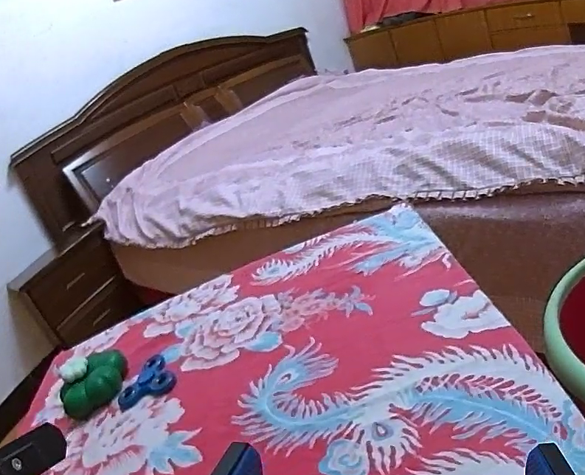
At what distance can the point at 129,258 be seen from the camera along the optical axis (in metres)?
1.716

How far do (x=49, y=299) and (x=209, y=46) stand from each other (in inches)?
65.07

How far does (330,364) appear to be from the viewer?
1.140 feet

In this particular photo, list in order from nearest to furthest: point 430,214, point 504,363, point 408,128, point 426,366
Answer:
point 504,363 → point 426,366 → point 430,214 → point 408,128

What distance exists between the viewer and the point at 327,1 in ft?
10.743

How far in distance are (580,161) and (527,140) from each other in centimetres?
11.8

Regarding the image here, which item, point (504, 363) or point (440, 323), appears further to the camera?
point (440, 323)

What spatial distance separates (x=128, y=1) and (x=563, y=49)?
2.208m

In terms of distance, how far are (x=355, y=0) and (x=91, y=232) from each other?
8.942 feet

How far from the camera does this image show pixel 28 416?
1.666ft

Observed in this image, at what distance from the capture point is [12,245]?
1.815 metres

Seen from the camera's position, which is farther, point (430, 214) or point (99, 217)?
point (99, 217)

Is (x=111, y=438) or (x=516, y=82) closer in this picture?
(x=111, y=438)

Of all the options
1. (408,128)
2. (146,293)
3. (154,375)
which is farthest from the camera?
(146,293)

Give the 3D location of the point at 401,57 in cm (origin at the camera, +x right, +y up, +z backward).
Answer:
(73.6, 137.2, -318.1)

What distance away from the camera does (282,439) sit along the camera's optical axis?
0.295 meters

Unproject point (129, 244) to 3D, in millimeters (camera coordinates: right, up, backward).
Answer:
(-607, -4, -1626)

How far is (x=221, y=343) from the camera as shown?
446mm

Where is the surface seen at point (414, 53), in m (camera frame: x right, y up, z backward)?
(0.816, 1.389, -3.103)

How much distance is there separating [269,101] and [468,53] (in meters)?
1.456

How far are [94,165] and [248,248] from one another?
1.237 metres

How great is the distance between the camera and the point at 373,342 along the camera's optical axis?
0.348m

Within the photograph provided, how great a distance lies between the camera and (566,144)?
0.653 m
